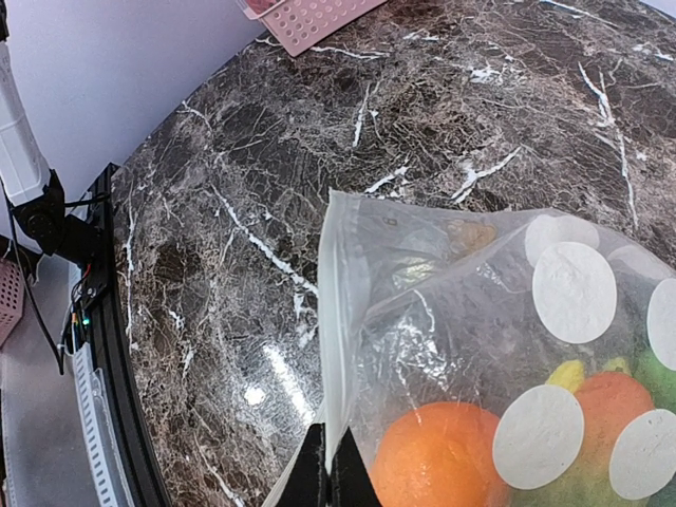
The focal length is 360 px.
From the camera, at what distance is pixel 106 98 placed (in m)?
0.506

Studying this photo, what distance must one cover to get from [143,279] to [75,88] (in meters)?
0.385

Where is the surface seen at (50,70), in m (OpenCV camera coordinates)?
(-0.459, -0.303, 0.419)

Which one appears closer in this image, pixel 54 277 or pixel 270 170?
pixel 270 170

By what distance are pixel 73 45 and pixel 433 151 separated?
1.882 feet

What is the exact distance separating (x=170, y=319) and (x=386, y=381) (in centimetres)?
22.7

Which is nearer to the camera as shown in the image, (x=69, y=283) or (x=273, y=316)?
(x=273, y=316)

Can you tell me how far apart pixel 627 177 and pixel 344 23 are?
38.6 centimetres

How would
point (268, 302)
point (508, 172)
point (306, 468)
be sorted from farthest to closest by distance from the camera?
point (268, 302) → point (508, 172) → point (306, 468)

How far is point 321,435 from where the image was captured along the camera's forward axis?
0.272 ft

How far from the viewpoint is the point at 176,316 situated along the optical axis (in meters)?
0.332

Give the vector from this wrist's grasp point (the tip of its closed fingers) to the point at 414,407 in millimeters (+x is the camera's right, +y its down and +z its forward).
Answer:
(54, 44, 116)

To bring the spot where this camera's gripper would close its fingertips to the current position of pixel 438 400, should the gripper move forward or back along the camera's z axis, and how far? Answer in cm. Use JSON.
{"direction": "forward", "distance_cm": 11.4}

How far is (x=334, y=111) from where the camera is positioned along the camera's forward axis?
1.145 ft

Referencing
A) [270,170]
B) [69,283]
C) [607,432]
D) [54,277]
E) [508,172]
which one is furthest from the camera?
[54,277]

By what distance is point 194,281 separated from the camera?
0.340 meters

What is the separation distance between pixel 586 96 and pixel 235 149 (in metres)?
0.367

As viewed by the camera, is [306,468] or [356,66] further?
[356,66]

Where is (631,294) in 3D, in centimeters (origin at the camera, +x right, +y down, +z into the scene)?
(19.4, 2.6, 17.5)

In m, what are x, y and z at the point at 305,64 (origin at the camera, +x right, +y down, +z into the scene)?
(-0.029, -0.239, 0.415)

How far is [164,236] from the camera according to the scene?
0.397 m

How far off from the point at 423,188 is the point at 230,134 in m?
0.264

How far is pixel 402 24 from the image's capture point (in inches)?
14.46

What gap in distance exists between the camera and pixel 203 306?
321mm

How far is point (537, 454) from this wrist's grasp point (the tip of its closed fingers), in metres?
0.147

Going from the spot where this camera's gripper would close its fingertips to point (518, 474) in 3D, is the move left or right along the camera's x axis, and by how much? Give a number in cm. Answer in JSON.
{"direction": "right", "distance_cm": 10.7}

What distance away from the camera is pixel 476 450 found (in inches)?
6.91
